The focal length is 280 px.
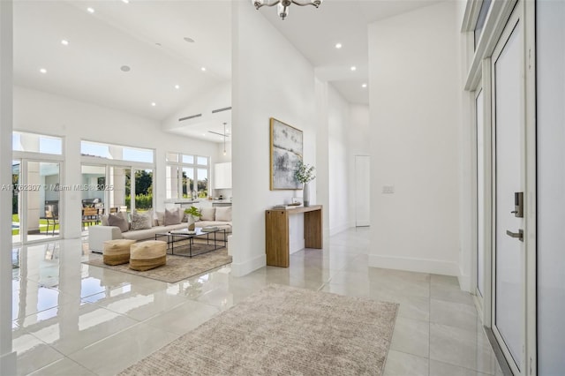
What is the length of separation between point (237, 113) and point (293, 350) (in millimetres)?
3020

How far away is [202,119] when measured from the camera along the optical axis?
8.88m

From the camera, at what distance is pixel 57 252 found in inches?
226

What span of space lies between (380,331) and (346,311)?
0.44 m

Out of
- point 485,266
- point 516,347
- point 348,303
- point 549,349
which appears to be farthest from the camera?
point 348,303

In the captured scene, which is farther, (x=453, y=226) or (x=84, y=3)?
(x=84, y=3)

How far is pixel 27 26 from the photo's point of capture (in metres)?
5.45

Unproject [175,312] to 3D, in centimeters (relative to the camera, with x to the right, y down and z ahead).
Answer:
(-103, 120, 273)

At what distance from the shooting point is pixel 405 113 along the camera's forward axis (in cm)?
411

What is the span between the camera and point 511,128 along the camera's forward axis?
186 centimetres

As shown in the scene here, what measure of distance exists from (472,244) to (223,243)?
4.86 meters

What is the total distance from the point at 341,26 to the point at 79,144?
7.28m

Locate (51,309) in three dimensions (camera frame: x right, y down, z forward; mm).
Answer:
(-2338, 1229, 2869)

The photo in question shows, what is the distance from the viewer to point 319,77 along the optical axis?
23.1 feet

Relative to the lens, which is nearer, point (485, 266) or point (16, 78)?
point (485, 266)

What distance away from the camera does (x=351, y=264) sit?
4504 mm

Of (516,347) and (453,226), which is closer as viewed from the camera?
(516,347)

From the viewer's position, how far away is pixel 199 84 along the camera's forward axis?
8.41m

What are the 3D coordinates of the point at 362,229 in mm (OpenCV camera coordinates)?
(2379, 1249, 8438)

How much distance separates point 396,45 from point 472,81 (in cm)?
160

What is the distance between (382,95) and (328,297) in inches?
119

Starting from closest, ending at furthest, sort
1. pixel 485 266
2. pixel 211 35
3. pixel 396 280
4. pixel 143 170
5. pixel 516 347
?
pixel 516 347, pixel 485 266, pixel 396 280, pixel 211 35, pixel 143 170

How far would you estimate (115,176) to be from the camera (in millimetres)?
8781
